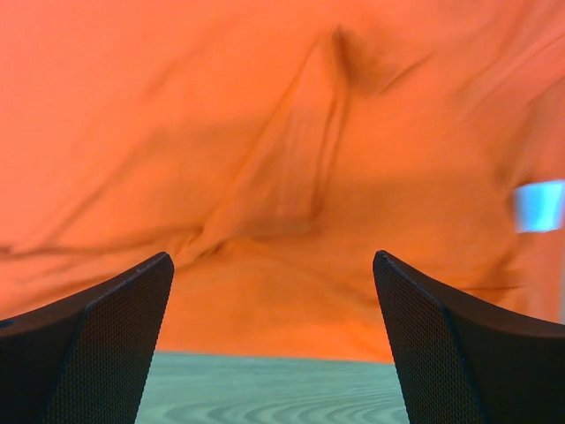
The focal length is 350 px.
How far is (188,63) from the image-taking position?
0.208 meters

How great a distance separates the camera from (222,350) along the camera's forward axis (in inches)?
9.81

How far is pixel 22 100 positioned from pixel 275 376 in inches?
10.06

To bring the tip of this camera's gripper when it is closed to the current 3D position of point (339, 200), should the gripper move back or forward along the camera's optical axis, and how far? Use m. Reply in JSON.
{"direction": "forward", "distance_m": 0.066}

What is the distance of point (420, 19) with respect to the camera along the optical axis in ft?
0.619

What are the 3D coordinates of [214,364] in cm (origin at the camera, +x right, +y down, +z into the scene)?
(-5.2, 11.0, 25.3)

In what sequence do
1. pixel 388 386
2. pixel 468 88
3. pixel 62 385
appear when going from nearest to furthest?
pixel 62 385
pixel 468 88
pixel 388 386

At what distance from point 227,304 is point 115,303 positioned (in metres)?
0.147

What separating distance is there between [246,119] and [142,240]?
4.31 inches

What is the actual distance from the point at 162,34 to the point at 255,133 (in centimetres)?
8.1

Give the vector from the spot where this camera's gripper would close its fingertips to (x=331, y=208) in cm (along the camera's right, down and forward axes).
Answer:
(3.5, -2.3, 6.8)

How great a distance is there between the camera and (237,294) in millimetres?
238

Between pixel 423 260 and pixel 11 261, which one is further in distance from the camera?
pixel 11 261

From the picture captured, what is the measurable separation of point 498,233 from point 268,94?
0.162m

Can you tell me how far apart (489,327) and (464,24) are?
0.597ft

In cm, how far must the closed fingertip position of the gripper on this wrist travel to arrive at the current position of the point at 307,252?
7.9

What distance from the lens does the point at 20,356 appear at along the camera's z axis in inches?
2.54

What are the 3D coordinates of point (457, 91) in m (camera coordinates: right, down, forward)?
(0.098, -0.069, 0.194)

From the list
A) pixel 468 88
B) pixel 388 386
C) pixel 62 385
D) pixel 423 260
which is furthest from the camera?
pixel 388 386

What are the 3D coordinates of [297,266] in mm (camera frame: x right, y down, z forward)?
(8, 34, 228)

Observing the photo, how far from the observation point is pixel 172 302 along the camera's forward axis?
24.5 centimetres

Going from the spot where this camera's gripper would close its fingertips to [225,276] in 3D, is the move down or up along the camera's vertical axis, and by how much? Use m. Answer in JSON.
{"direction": "down", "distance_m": 0.023}

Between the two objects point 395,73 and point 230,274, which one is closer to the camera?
point 395,73

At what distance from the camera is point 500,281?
0.214 m

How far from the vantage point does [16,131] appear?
23.1 centimetres

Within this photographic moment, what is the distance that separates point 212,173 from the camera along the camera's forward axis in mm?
221
